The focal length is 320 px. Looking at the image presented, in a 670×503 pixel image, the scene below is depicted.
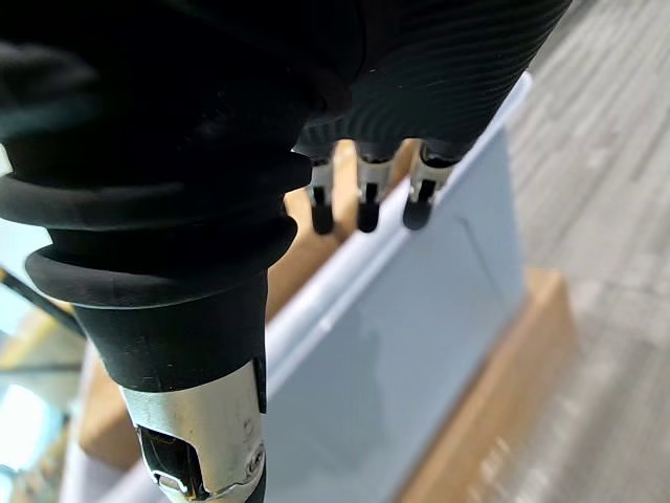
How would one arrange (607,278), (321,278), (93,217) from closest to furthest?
(93,217), (321,278), (607,278)

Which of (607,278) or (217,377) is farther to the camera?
(607,278)

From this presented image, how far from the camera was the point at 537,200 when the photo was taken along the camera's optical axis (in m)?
0.842

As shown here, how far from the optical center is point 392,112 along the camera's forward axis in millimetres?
83

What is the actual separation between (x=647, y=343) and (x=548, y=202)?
1.362 feet

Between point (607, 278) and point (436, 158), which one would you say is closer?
point (436, 158)

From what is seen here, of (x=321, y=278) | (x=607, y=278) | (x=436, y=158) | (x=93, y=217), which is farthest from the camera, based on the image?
(x=607, y=278)

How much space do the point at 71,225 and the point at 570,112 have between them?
1.285 m

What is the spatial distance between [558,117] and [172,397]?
1.264m

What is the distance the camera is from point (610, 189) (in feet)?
2.509

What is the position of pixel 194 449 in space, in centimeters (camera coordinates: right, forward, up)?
(-3.2, 7.7, -4.5)

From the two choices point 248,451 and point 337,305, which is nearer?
point 248,451

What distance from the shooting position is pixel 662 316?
21.68 inches

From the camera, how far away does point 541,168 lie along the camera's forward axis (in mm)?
896

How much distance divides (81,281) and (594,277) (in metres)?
0.848

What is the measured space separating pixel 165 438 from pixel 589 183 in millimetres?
1042

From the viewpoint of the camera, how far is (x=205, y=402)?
7.3cm

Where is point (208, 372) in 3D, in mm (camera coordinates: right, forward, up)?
(-26, 71, -24)

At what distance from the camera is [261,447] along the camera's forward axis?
9.2 centimetres

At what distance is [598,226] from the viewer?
72.4cm

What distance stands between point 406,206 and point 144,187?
14.3 centimetres

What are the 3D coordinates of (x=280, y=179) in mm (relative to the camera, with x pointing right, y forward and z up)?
(-9, 61, 16)

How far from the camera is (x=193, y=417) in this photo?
0.073m
